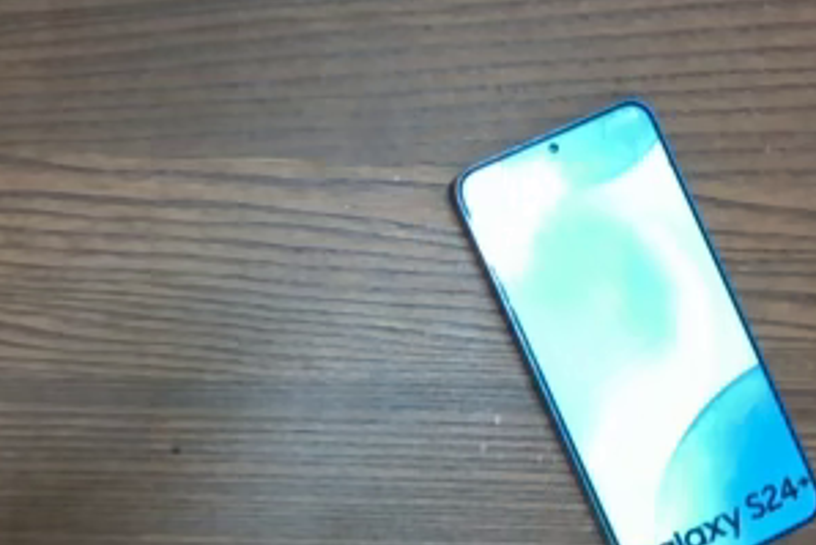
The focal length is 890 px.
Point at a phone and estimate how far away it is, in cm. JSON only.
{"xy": [579, 212], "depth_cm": 29.7}
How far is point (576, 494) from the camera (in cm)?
30.2
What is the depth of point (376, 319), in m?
0.297
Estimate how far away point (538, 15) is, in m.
0.307
